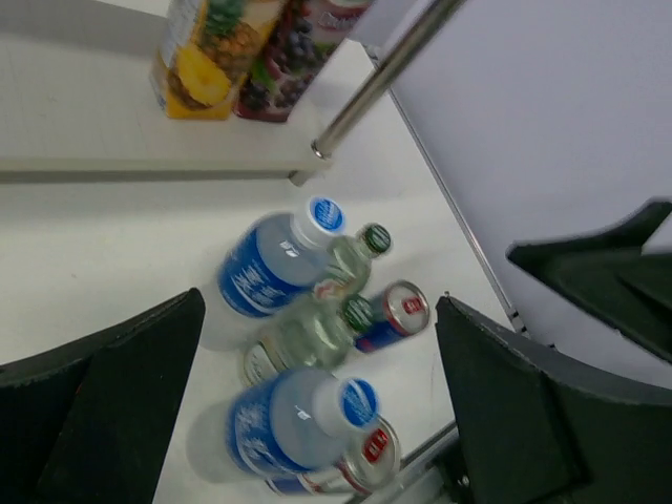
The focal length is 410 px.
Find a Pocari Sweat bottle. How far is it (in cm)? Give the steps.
Position in the image: (292, 424)
Endpoints: (293, 370), (309, 470)
Size in the image = √((309 - 293)² + (470 - 370)²) = 101 px
Actual size ≈ 5.8 cm
Depth = focal length × actual size / size in the image = 410 × 5.8 / 101 = 23.5 cm
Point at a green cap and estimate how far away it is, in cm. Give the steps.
Position in the image: (355, 309)
Endpoints: (345, 299), (371, 325)
Size in the image = √((371 - 345)² + (325 - 299)²) = 37 px
Actual size ≈ 2.6 cm
Depth = focal length × actual size / size in the image = 410 × 2.6 / 37 = 28.8 cm
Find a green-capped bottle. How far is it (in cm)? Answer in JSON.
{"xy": [316, 331], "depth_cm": 30.9}
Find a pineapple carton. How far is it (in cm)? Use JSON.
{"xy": [213, 41], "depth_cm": 34.2}
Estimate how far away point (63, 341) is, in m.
0.328
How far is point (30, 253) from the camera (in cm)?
34.1
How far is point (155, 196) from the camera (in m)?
0.427
